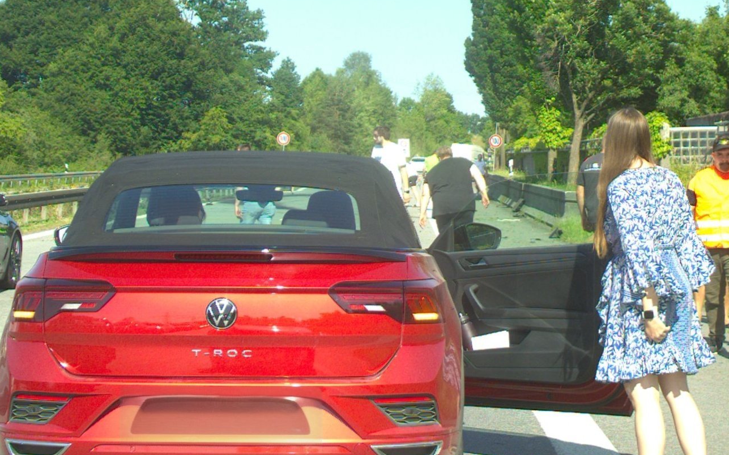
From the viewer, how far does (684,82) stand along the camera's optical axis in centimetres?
5235

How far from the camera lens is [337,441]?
686cm

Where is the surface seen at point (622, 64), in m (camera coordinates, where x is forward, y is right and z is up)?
(53.41, 7.12, 4.45)

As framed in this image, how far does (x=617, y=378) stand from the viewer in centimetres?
813

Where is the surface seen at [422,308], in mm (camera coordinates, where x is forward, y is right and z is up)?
(7074, 210, -292)

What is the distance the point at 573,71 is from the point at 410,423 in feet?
159

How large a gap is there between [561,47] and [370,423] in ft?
162

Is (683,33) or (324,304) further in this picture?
(683,33)

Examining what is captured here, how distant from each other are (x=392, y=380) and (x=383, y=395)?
0.06 metres

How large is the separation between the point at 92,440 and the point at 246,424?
0.55m

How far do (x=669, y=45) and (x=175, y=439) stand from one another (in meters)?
48.4

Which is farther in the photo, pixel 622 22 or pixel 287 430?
pixel 622 22

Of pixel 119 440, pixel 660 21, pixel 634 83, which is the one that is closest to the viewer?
pixel 119 440

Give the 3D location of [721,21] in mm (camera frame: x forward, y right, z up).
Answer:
(57708, 10636, 6091)

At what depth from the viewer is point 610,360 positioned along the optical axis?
344 inches

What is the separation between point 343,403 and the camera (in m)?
6.83

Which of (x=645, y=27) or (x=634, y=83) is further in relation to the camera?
(x=634, y=83)

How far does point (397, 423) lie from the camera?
6882mm

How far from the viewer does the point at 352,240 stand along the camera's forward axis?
289 inches

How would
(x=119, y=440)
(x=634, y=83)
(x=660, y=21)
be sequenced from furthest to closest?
(x=634, y=83) → (x=660, y=21) → (x=119, y=440)

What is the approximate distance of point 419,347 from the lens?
22.7 ft

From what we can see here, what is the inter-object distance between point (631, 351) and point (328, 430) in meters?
1.76

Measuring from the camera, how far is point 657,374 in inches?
317
